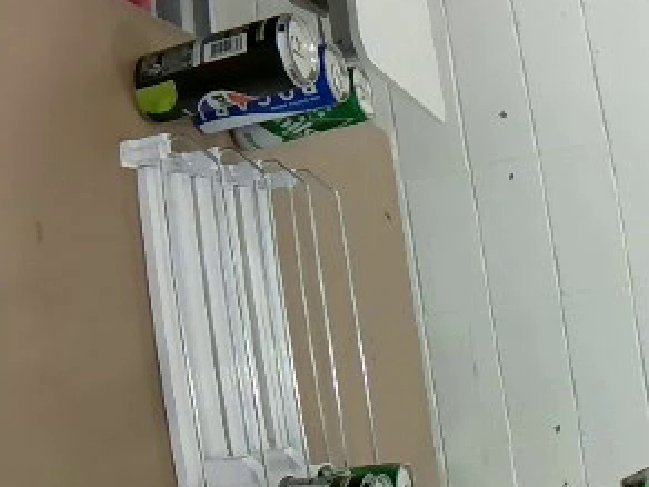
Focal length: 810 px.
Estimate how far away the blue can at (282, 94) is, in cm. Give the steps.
Real span ≈ 13.4 cm
Edges: (200, 130), (345, 67)
Span in the image = √((345 - 200)² + (130 - 67)²) = 158 px
Depth = focal length × real span / span in the image = 810 × 13.4 / 158 = 68.7 cm
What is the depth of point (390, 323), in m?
1.103
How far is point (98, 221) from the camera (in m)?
0.517
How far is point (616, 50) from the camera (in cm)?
210.1
